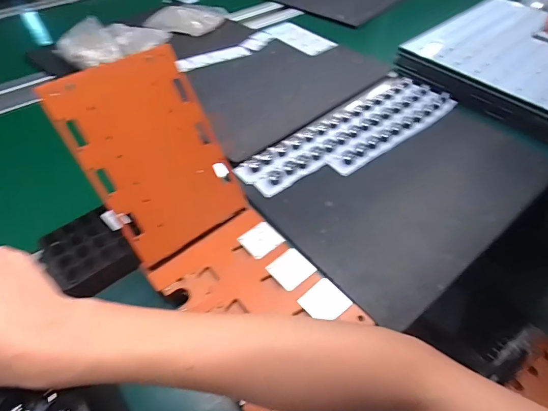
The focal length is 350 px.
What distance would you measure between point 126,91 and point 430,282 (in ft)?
1.530

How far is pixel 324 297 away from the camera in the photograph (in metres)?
0.421

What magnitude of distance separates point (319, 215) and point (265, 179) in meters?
0.111

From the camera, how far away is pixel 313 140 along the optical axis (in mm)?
640

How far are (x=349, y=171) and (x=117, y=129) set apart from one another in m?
0.374

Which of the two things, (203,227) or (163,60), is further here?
(203,227)

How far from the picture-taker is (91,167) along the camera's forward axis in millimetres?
397

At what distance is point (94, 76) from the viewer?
0.386 meters

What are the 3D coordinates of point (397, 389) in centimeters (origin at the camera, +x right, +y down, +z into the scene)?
(8.1, 12.1, 22.9)

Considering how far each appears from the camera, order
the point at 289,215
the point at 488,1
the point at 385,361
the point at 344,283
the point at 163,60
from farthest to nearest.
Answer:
1. the point at 488,1
2. the point at 289,215
3. the point at 344,283
4. the point at 163,60
5. the point at 385,361

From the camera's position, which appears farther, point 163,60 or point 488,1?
point 488,1

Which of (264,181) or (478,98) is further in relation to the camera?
(478,98)

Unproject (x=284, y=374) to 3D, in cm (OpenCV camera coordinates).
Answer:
(0.7, 11.2, 23.0)

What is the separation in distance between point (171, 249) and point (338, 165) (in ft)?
1.043

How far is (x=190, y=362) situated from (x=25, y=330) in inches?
4.12

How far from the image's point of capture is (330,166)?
610 mm

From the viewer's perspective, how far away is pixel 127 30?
0.903 m

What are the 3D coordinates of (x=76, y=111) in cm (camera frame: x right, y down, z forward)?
(-21.7, -10.4, 38.2)

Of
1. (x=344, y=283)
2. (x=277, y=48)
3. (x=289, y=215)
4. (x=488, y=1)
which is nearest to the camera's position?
(x=344, y=283)

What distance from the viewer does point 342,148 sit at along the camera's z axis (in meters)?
0.631

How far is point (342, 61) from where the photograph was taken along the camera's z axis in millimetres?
854

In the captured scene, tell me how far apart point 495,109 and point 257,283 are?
0.602 meters

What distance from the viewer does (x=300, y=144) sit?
634 millimetres
